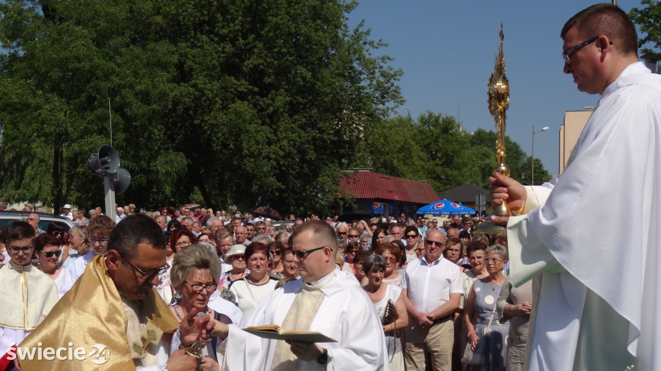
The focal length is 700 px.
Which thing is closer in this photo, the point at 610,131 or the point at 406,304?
the point at 610,131

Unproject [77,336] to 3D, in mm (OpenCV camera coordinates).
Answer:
(-1059, 633, 2932)

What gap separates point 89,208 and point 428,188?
4393 cm

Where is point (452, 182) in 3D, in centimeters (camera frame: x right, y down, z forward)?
(1364, -29, 7800)

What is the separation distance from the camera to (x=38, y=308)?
222 inches

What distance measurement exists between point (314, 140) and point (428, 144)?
44365 millimetres

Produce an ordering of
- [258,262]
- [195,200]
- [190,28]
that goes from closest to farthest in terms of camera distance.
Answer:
[258,262], [190,28], [195,200]

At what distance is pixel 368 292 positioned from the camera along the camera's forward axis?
26.0ft

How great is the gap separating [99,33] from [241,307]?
21360 millimetres

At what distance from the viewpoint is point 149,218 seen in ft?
11.0

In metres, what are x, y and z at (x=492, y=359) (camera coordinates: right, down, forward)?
(1.90, 2.04, 8.23)

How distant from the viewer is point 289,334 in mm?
3637

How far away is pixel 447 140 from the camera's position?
77.4 metres

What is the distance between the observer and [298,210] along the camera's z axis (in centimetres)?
3591

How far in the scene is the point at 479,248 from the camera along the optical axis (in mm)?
9461

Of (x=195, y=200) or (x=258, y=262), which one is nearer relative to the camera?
(x=258, y=262)

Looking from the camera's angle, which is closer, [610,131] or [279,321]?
[610,131]

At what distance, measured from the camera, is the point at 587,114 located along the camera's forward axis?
125ft

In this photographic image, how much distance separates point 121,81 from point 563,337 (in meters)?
24.0

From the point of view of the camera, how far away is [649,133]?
9.60 ft

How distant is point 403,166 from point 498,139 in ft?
213

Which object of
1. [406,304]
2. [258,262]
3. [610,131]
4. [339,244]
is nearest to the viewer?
[610,131]

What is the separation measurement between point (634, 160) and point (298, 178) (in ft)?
107
